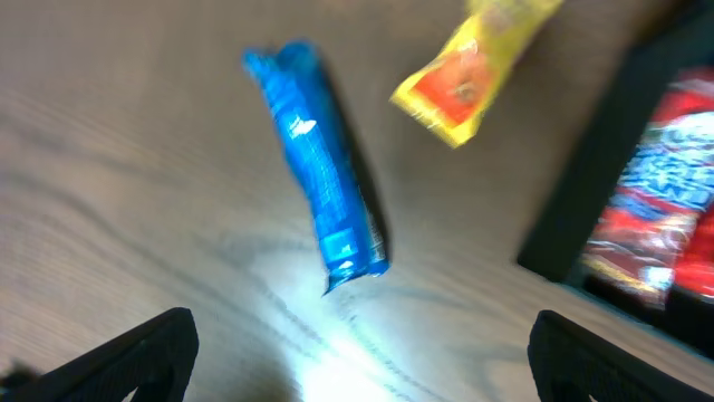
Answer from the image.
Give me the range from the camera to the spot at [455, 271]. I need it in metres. Depth: 0.279 metres.
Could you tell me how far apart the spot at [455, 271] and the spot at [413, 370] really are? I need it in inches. About 3.3 inches, straight-line.
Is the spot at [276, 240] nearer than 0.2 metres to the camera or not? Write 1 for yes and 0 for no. 0
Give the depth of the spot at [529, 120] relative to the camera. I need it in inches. Depth: 10.8 inches.
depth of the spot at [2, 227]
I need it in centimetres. Estimated at 31.0 centimetres.
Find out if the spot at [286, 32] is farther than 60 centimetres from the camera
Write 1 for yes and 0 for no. 0
